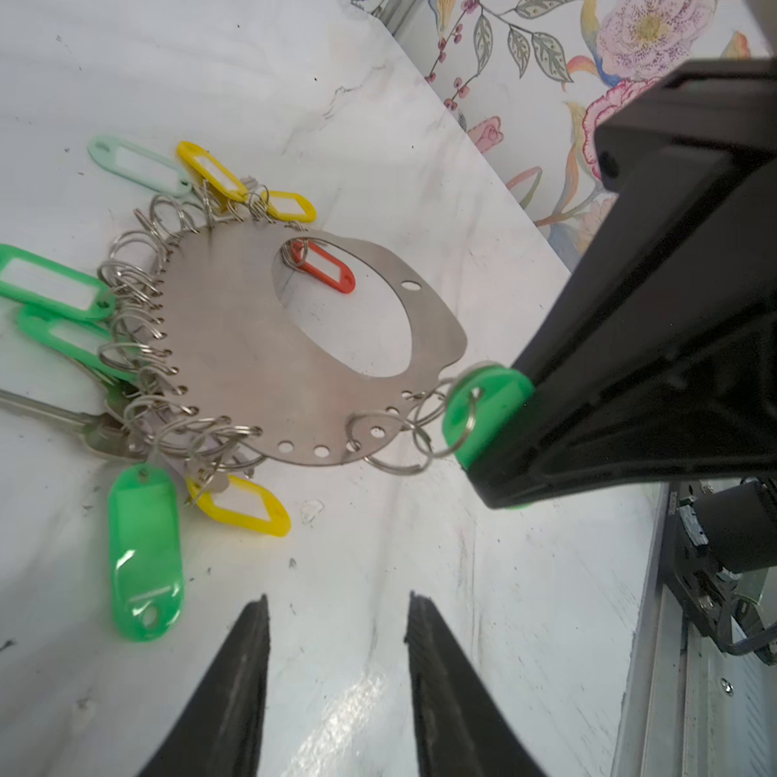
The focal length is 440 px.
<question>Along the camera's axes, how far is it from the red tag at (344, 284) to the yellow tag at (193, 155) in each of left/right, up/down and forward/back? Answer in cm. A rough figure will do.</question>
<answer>left by 8cm, up by 6cm and back by 3cm</answer>
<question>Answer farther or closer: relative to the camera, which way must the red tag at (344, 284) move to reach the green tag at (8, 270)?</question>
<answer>closer</answer>
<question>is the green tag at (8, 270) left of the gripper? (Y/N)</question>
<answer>Y</answer>
